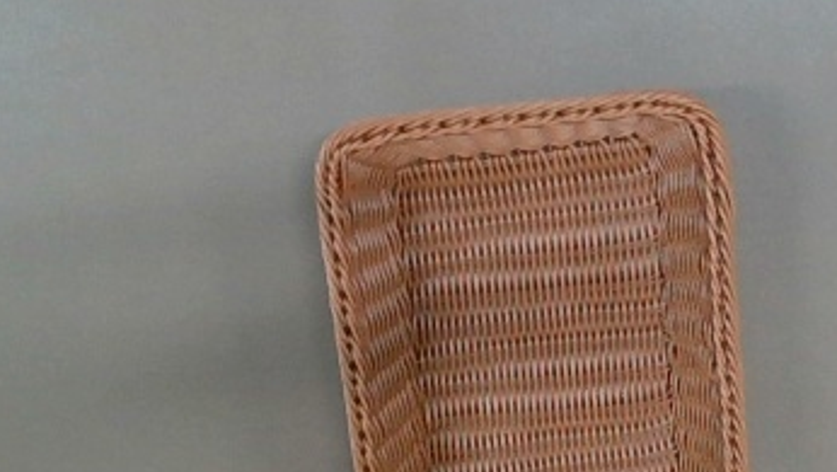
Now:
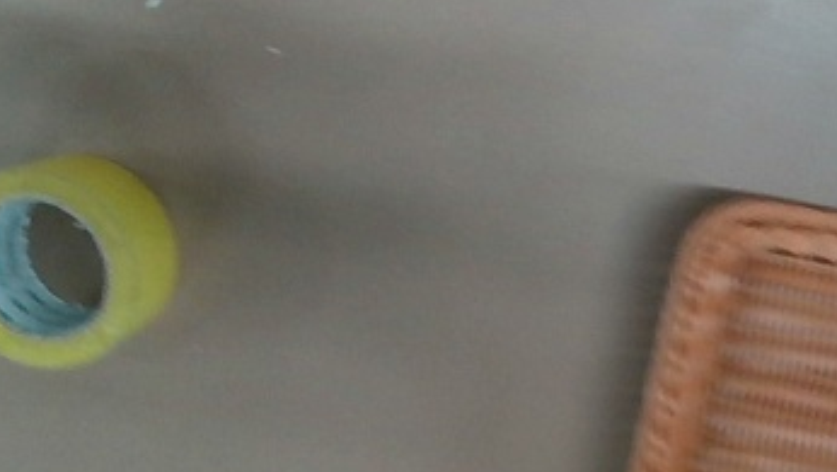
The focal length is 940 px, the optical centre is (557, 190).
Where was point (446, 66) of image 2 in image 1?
[115, 92]
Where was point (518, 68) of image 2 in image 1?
[171, 77]
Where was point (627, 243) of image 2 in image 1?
[303, 191]
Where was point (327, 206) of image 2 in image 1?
[61, 232]
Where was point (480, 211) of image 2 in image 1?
[179, 200]
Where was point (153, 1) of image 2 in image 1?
out of view
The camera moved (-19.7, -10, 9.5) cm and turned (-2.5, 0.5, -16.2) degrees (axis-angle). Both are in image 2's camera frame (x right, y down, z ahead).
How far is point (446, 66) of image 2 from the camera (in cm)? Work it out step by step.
Same point in image 1: (115, 92)
Lens distortion: small
Without the rotation = (115, 92) rotated by (2.5, -0.5, 16.2) degrees = (153, -72)
Shift in x = 153 - 446 = -293 px
Pixels from centre = 153 - 557 = -404 px
Depth = (focal length · move right - pixels from centre · move ahead) / shift = (940 · (-19.7) - (-404) · 9.5) / (-293) = (-18518 - (-3838)) / (-293) = -14680 / (-293) = 50.1 cm
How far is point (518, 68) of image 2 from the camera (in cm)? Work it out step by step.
Same point in image 1: (171, 77)
Lens distortion: small
Without the rotation = (171, 77) rotated by (2.5, -0.5, 16.2) degrees = (211, -71)
Shift in x = 211 - 518 = -307 px
Pixels from centre = 211 - 557 = -346 px
Depth = (focal length · move right - pixels from centre · move ahead) / shift = (940 · (-19.7) - (-346) · 9.5) / (-307) = (-18518 - (-3287)) / (-307) = -15231 / (-307) = 49.6 cm
